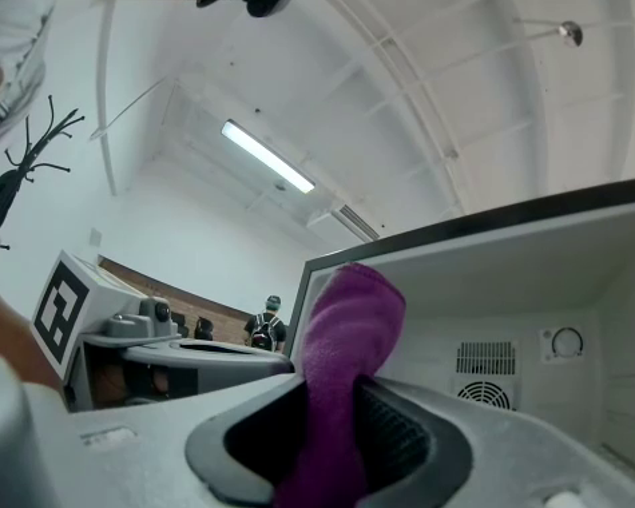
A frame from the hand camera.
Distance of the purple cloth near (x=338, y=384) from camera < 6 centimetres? no
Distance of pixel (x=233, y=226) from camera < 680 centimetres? yes
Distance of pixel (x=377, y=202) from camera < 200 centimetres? no
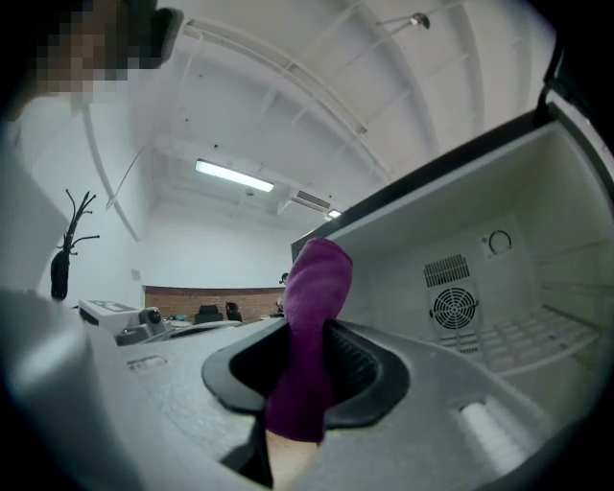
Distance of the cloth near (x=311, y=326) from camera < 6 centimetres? no
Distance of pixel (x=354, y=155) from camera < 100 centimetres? no
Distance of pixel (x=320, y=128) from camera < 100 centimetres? no
